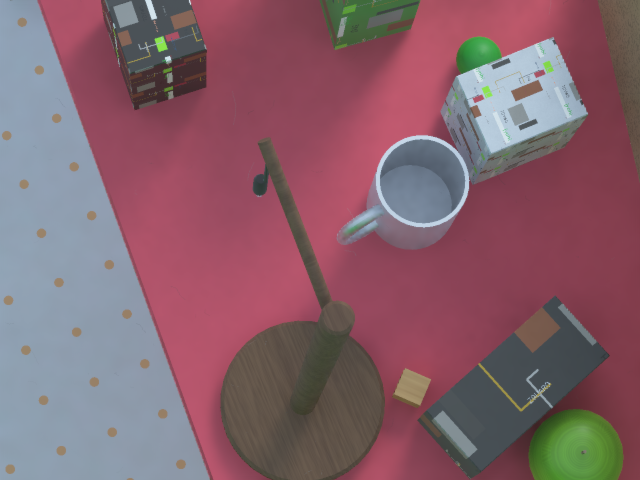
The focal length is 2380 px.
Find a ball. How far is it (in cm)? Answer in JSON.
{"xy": [476, 53], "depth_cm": 187.3}
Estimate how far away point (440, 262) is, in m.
1.880
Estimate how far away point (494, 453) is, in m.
1.780
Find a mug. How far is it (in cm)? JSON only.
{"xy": [413, 193], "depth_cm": 188.4}
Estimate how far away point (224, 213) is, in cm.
187.8
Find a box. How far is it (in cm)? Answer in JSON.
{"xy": [513, 387], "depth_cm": 178.9}
